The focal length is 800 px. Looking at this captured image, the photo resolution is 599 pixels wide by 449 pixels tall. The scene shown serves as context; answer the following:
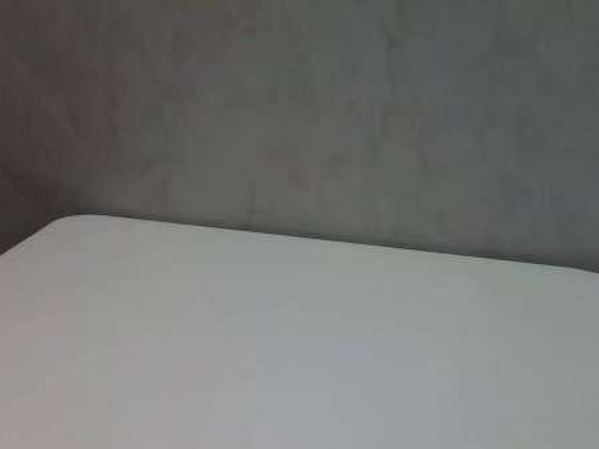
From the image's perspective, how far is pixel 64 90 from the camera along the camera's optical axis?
0.597 m

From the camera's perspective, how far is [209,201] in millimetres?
613

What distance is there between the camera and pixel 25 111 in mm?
608

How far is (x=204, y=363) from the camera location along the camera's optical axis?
15.99 inches

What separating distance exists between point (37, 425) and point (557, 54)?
15.64 inches

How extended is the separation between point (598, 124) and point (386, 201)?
15.7 cm

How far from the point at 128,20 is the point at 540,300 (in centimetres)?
34.0

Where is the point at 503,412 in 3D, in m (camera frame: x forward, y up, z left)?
(0.379, -0.090, -0.097)

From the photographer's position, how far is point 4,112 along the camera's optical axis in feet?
2.003

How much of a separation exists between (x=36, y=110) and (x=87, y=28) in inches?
2.95

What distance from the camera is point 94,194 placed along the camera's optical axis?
0.624 m

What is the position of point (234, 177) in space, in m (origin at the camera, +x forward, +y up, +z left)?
(0.603, 0.035, 0.048)

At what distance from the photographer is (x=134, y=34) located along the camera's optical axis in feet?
1.890

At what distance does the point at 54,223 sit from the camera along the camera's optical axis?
1.966 ft

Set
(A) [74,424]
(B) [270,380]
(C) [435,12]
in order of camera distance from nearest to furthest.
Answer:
1. (A) [74,424]
2. (B) [270,380]
3. (C) [435,12]

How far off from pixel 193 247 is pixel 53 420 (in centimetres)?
23.4

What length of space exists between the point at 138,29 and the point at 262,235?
6.76 inches

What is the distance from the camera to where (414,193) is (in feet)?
1.931

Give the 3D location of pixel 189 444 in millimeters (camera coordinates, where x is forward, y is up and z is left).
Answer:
(340, -92, 46)

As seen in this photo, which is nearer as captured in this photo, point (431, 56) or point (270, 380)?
point (270, 380)

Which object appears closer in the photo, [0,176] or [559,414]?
[559,414]

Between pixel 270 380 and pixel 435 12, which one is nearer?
pixel 270 380

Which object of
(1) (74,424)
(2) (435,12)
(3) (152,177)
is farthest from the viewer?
(3) (152,177)
